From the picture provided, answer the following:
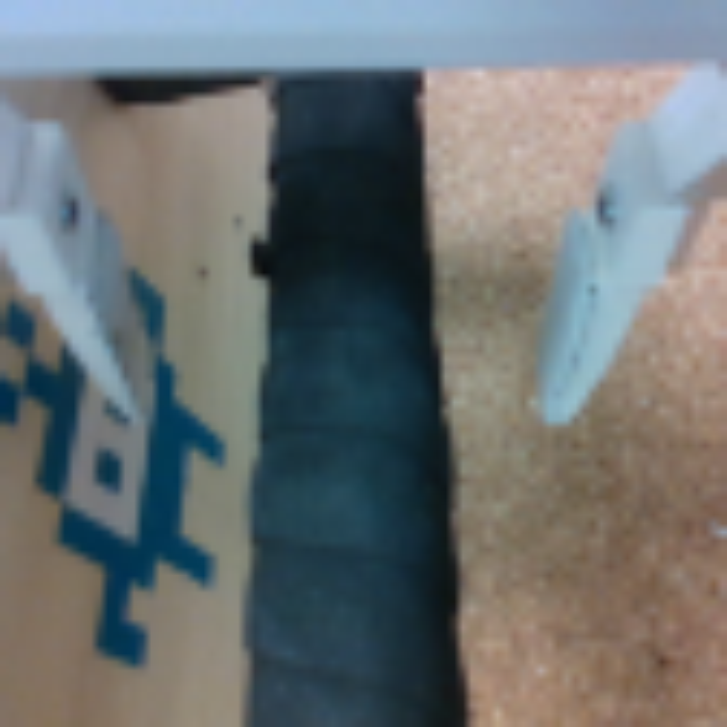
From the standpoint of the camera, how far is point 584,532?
10.81 inches

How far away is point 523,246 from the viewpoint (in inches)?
12.49

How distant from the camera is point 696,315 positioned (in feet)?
0.969

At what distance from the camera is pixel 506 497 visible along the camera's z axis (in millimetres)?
288

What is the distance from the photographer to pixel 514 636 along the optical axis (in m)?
0.267

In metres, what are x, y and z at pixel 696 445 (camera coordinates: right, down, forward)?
(0.098, 0.024, 0.275)

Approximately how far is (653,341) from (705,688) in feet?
0.351

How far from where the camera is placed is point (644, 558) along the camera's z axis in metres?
0.265

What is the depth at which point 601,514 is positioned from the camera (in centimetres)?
27.5

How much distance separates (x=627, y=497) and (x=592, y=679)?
54mm

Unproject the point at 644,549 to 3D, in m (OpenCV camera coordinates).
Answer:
(0.079, 0.054, 0.266)

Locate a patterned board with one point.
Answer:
[125,437]

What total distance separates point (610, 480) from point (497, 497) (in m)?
0.035

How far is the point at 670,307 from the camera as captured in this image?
0.984 ft
